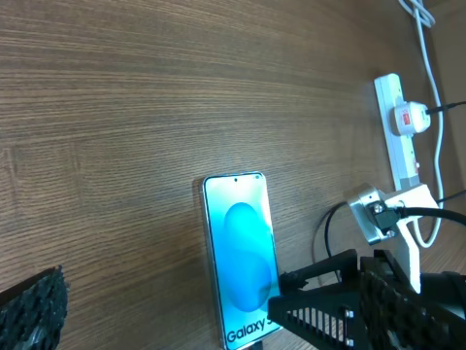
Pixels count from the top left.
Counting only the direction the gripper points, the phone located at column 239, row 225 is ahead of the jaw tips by 0.159 meters.
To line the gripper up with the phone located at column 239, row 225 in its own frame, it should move 0.018 meters right and 0.088 meters down.
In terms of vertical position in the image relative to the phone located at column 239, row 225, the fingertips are further down.
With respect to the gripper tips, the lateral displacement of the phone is 0.018 meters right.
